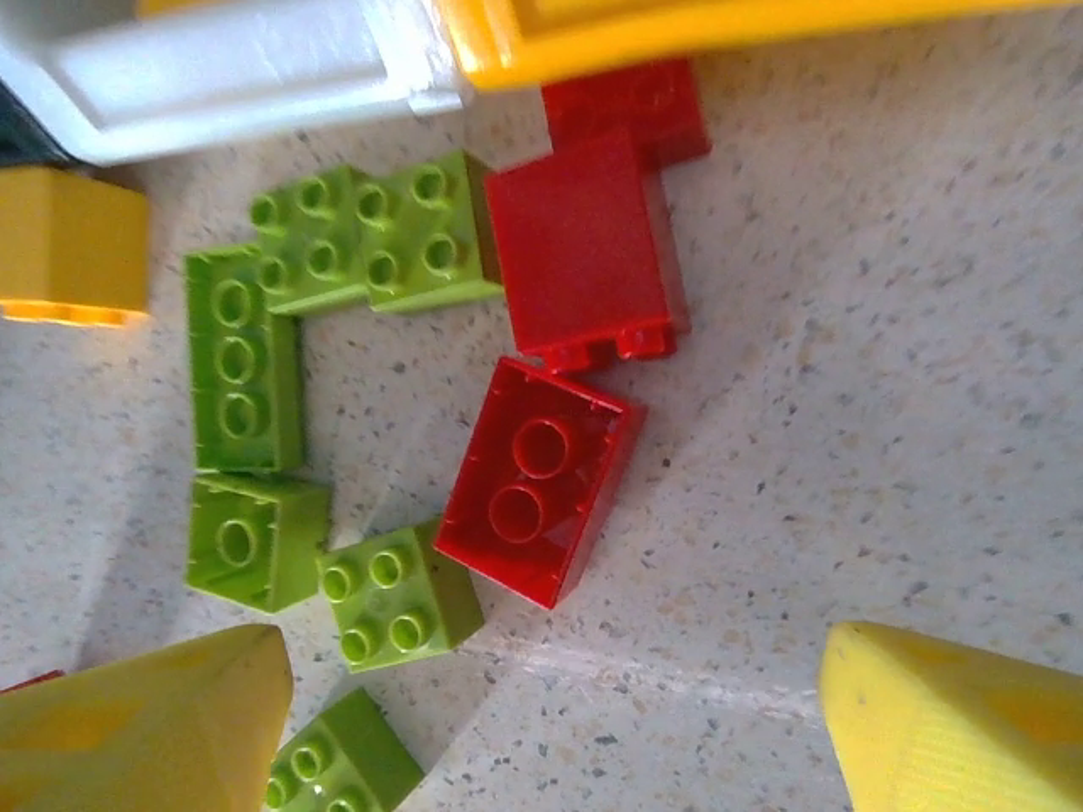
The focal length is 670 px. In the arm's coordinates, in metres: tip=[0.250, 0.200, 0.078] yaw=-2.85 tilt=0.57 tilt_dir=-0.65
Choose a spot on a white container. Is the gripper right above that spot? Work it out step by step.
White container: pixel (126, 88)
Going straight down, the gripper lands at: (656, 553)
Error right in the picture ~ -0.120 m
Error up in the picture ~ 0.114 m
Picture right, in the arm's axes = (cos(yaw), sin(yaw)) = (cos(-2.85), sin(-2.85)) = (-0.958, -0.287)
Picture up, in the arm's axes = (-sin(yaw), cos(yaw)) = (0.287, -0.958)
Move = error right * picture right + error up * picture up = -0.120 * (-0.958, -0.287) + 0.114 * (0.287, -0.958) = (0.148, -0.075) m
New position = tip + move = (0.250, 0.200) + (0.148, -0.075) = (0.398, 0.125) m
Length of the move = sqrt(0.148**2 + (-0.075)**2) = 0.166 m
Lined up (within 0.02 m)? 0.166 >= 0.02, so no
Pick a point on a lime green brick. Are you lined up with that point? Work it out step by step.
Lime green brick: pixel (403, 601)
Going straight down, the gripper lands at: (656, 553)
Error right in the picture ~ -0.059 m
Error up in the picture ~ -0.012 m
Picture right, in the arm's axes = (cos(yaw), sin(yaw)) = (cos(-2.85), sin(-2.85)) = (-0.958, -0.287)
Picture up, in the arm's axes = (-sin(yaw), cos(yaw)) = (0.287, -0.958)
Move = error right * picture right + error up * picture up = -0.059 * (-0.958, -0.287) + (-0.012) * (0.287, -0.958) = (0.053, 0.028) m
New position = tip + move = (0.250, 0.200) + (0.053, 0.028) = (0.303, 0.228) m
Length of the move = sqrt(0.053**2 + 0.028**2) = 0.060 m
Lined up (within 0.02 m)? 0.060 >= 0.02, so no
